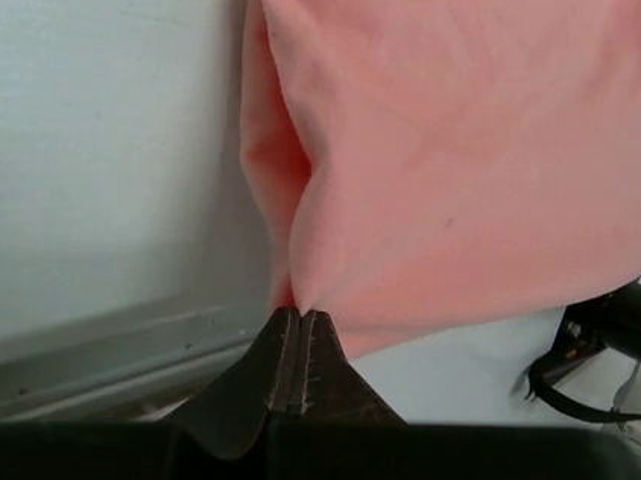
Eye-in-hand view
the surface at (287, 38) depth from viewpoint = 155 mm.
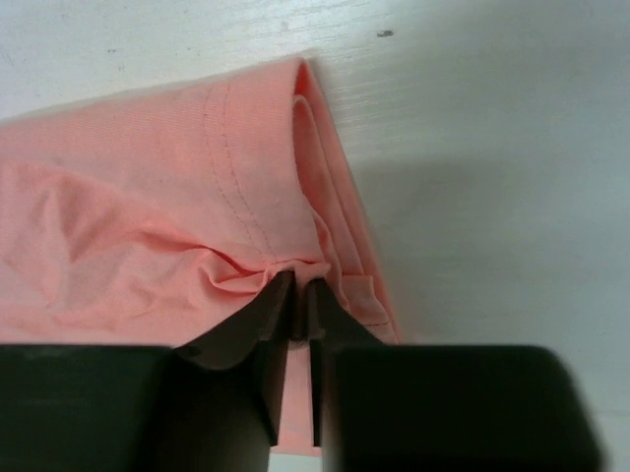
the surface at (130, 246) depth from viewpoint = 151 mm.
